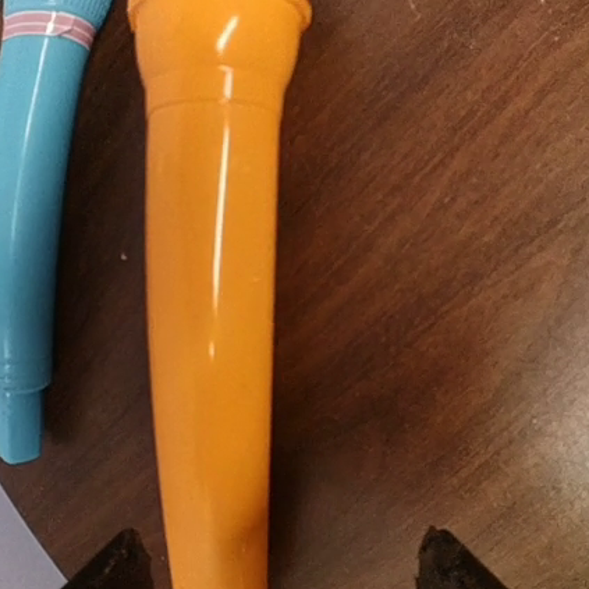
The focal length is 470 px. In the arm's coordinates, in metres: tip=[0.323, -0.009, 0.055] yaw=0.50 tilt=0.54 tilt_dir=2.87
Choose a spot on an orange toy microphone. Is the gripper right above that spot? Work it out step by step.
Orange toy microphone: at (219, 29)
Going straight down, the gripper lands at: (345, 481)
Error right in the picture ≈ -0.019 m
Error up in the picture ≈ 0.118 m
Picture right, in the arm's axes = (cos(yaw), sin(yaw)) = (cos(0.50), sin(0.50)) = (0.878, 0.479)
Picture up, in the arm's axes = (-sin(yaw), cos(yaw)) = (-0.479, 0.878)
Move = error right · picture right + error up · picture up = -0.019 · (0.878, 0.479) + 0.118 · (-0.479, 0.878) = (-0.073, 0.095) m
Goal = tip + move = (0.323, -0.009) + (-0.073, 0.095) = (0.250, 0.086) m
Distance to move = √((-0.073)² + 0.095²) = 0.120 m
Lined up (within 0.02 m)? 0.120 ≥ 0.02, so no
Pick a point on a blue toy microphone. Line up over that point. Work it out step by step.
Blue toy microphone: at (55, 4)
Going straight down, the gripper lands at: (345, 481)
Error right in the picture ≈ -0.091 m
Error up in the picture ≈ 0.158 m
Picture right, in the arm's axes = (cos(yaw), sin(yaw)) = (cos(0.50), sin(0.50)) = (0.878, 0.479)
Picture up, in the arm's axes = (-sin(yaw), cos(yaw)) = (-0.479, 0.878)
Move = error right · picture right + error up · picture up = -0.091 · (0.878, 0.479) + 0.158 · (-0.479, 0.878) = (-0.156, 0.095) m
Goal = tip + move = (0.323, -0.009) + (-0.156, 0.095) = (0.167, 0.086) m
Distance to move = √((-0.156)² + 0.095²) = 0.183 m
Lined up before moving (within 0.02 m)? 0.183 ≥ 0.02, so no
